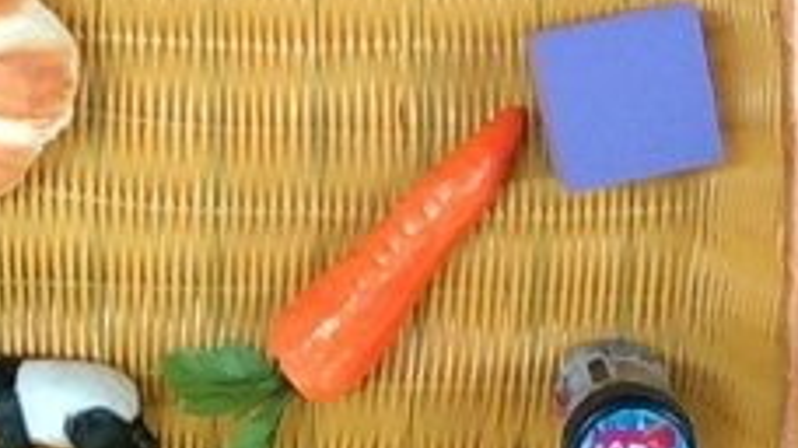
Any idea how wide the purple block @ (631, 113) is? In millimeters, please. Approximately 62 millimeters.
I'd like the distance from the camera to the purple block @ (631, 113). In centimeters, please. Close to 50.0 centimeters.
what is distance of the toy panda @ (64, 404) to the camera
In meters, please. Around 0.536 meters.
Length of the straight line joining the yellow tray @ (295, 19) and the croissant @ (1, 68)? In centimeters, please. Roughly 11.7 centimeters.
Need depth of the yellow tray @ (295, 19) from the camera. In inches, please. 22.0 inches.
